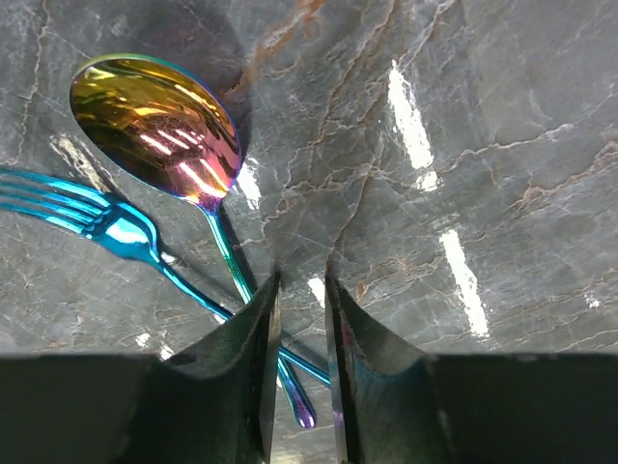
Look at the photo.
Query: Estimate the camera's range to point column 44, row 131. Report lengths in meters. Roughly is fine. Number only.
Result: 0.12
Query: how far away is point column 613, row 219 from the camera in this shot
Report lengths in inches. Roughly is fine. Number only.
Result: 5
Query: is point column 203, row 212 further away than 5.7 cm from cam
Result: yes
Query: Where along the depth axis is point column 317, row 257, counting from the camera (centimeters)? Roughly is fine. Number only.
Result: 14
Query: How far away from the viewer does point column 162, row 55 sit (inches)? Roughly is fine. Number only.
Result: 4
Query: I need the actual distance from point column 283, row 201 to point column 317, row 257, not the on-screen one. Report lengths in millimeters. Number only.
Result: 27
